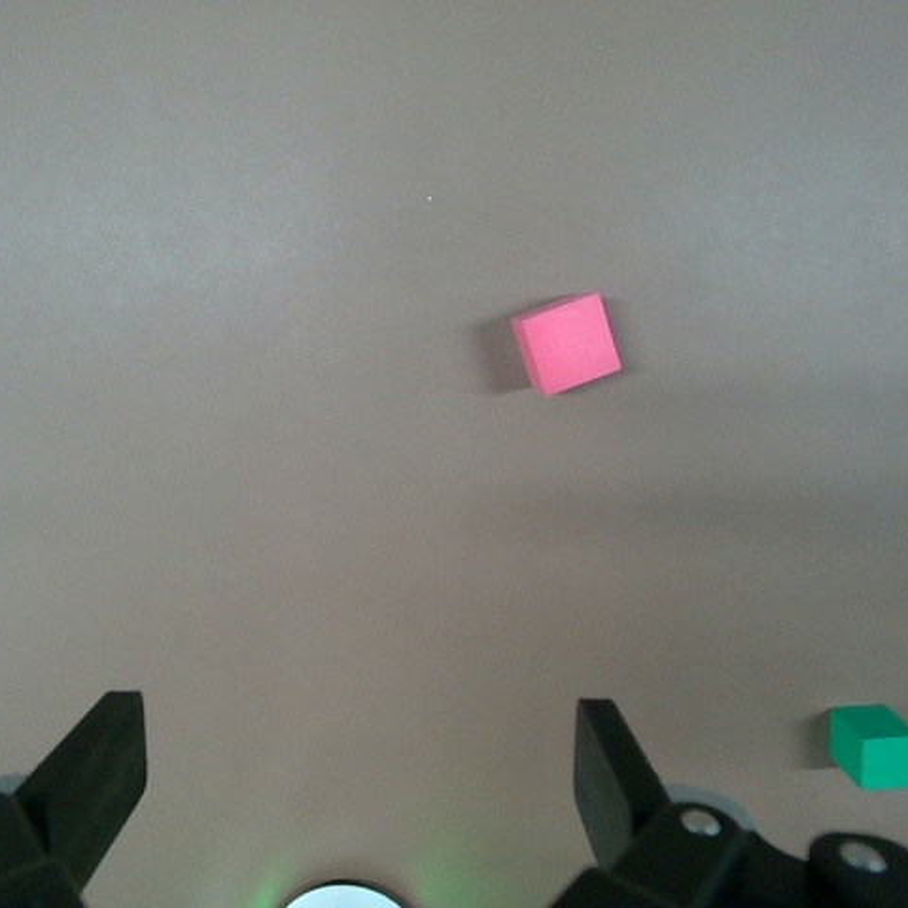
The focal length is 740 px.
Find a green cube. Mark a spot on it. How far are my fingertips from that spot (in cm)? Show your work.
Where the fingertips would meet: at (361, 739), depth ≈ 16.4 cm
Green cube: at (874, 748), depth ≈ 62.0 cm
Forward = object depth − fingertip depth = 62.0 − 16.4 = 45.6 cm
Right of the fingertips ≈ 41.0 cm
Down from the fingertips ≈ 18.2 cm
Total distance = √(forward² + right² + down²) = √(45.6² + 41.0² + 18.2²) = 64.0 cm
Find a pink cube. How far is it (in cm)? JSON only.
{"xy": [566, 341], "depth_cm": 54.3}
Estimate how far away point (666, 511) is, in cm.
62.9
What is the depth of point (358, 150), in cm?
57.0
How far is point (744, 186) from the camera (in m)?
0.57
